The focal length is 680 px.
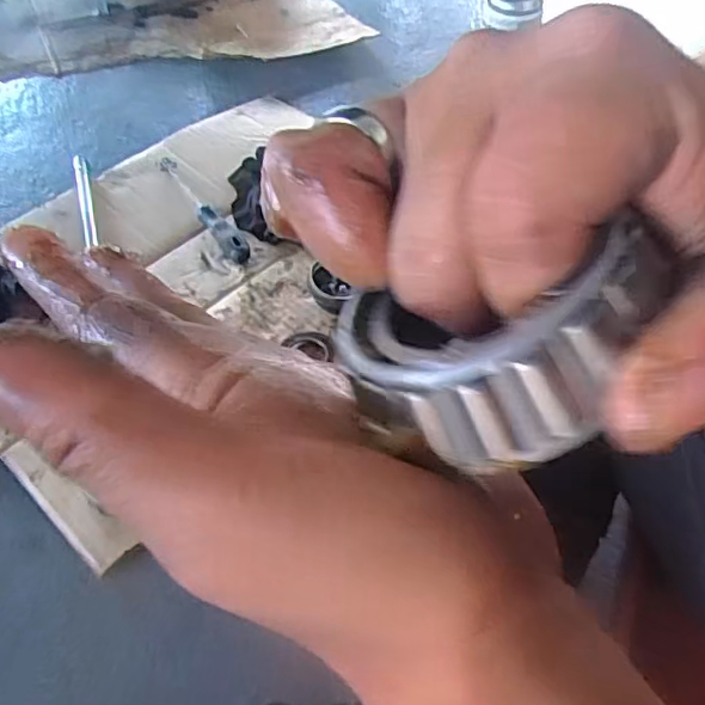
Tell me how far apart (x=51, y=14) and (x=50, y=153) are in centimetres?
42.2

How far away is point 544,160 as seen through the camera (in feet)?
0.373

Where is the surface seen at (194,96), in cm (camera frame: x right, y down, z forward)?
(-23.2, -37.6, 99.3)

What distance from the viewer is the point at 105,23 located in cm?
110.5

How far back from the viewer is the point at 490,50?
0.448 ft

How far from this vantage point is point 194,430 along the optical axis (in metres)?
0.115

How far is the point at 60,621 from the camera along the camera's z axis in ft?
1.758

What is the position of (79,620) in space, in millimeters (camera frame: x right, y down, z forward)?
(-217, 213, 538)

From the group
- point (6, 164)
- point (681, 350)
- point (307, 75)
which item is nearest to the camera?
point (681, 350)

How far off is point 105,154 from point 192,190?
19.6 centimetres

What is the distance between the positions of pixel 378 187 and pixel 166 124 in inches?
36.48

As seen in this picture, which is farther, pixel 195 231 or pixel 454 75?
pixel 195 231

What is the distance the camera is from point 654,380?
11.0 cm

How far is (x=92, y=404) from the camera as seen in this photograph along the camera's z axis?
0.368ft

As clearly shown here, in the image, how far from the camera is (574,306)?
117 millimetres

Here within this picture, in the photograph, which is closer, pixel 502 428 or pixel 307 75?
pixel 502 428

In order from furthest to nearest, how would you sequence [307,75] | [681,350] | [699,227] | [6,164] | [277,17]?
[277,17] → [307,75] → [6,164] → [699,227] → [681,350]

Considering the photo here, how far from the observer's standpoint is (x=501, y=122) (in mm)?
127

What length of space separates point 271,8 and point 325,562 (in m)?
1.232

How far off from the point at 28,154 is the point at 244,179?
0.315 meters

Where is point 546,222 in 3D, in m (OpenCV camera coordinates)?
(0.032, -0.021, 0.112)

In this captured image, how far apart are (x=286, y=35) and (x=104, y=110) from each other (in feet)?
1.041

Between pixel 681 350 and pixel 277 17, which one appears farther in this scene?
pixel 277 17
